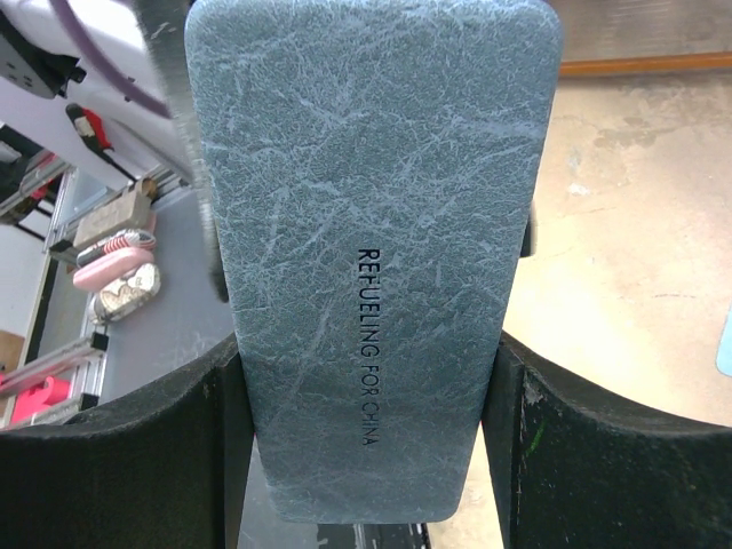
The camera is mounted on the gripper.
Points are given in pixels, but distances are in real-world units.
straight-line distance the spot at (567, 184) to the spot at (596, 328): 7 inches
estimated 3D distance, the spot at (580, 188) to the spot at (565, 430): 18 inches
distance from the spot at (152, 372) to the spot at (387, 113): 28 inches
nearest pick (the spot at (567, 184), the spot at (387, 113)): The spot at (387, 113)
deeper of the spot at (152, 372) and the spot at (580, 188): The spot at (152, 372)
